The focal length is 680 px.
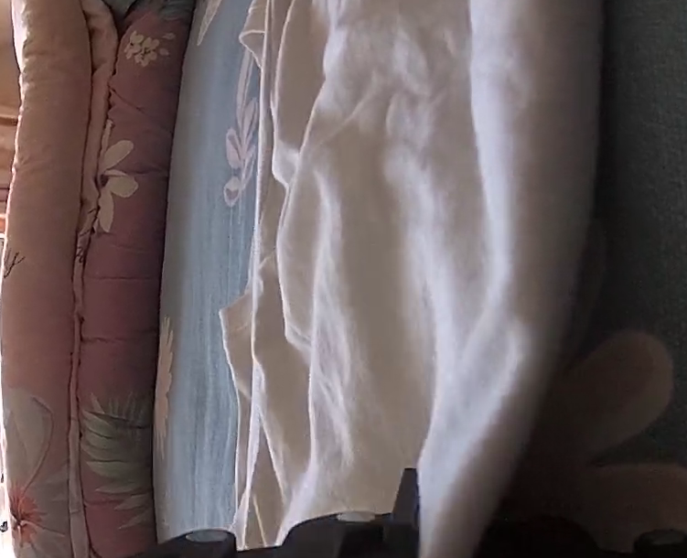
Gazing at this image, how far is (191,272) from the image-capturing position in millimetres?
551

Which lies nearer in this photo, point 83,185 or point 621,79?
point 621,79

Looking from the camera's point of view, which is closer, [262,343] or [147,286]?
[262,343]

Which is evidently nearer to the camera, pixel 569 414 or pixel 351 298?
pixel 569 414

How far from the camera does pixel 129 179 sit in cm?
84.6

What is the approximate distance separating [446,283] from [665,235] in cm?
5.4

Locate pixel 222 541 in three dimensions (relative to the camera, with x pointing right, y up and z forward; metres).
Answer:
(-0.019, -0.039, 0.098)

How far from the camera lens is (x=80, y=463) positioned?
2.709ft

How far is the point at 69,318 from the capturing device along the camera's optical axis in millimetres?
847

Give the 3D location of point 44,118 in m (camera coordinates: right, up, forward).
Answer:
(-0.411, 0.219, 0.849)

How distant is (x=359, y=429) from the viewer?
0.176 metres

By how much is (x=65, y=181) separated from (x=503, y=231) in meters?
0.857

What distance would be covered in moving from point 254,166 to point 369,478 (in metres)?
0.238

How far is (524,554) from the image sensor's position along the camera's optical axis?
9.7cm

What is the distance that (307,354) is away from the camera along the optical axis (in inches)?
8.91

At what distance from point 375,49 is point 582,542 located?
0.136m

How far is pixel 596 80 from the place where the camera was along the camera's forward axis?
10.9 centimetres

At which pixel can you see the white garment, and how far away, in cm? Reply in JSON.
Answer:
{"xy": [420, 91], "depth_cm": 16.3}
